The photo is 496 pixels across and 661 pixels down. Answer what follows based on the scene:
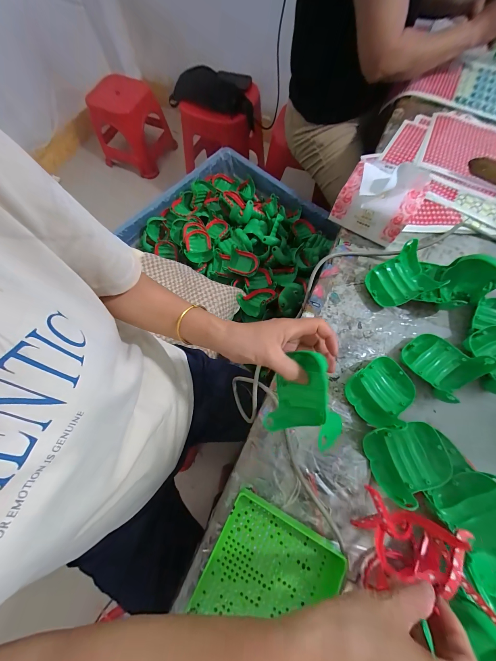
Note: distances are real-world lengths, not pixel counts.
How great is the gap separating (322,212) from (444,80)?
0.35 m

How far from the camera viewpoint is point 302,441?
35.4cm

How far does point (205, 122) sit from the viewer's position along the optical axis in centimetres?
85.5

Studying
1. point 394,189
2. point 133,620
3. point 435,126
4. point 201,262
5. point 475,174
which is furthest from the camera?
point 201,262

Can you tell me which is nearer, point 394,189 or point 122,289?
point 122,289

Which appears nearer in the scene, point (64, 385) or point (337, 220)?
point (64, 385)

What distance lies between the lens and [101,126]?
1.32 m

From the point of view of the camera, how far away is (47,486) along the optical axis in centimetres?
17.7

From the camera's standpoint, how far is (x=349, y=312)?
0.42 meters

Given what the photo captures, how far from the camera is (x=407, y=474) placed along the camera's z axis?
0.31 m

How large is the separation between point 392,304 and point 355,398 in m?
0.17

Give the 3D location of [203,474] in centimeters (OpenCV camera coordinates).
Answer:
(-19.3, 61.7, 100.7)

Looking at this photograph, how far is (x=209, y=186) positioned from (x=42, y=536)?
0.96 metres

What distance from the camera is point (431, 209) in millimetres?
456

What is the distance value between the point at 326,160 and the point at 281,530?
858 millimetres

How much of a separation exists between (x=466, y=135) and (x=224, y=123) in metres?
0.71

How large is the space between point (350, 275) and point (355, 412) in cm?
24.1

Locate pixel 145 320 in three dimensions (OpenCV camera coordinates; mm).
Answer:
(-143, -14, 327)

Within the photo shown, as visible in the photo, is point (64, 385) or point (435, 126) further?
point (435, 126)

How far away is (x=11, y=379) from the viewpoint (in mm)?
157

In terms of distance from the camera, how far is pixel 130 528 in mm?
439

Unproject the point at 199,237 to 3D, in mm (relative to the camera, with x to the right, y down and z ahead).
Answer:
(-156, -297, 749)

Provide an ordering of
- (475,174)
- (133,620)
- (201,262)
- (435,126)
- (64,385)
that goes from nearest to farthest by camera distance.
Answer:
(64,385)
(133,620)
(475,174)
(435,126)
(201,262)
